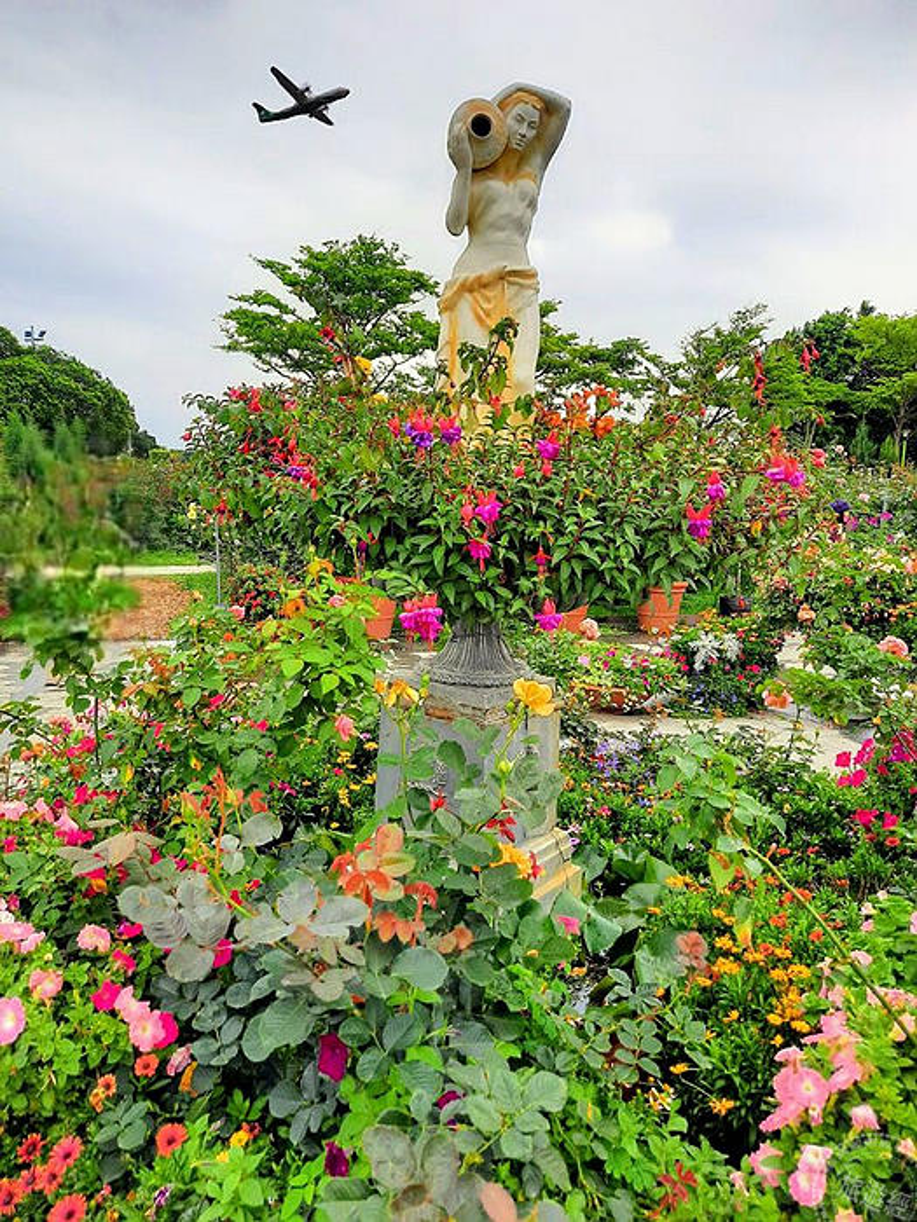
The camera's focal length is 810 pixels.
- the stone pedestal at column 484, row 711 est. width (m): 0.63
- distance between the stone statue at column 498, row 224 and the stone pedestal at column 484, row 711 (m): 2.07
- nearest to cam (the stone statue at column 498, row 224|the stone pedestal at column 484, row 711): stone pedestal
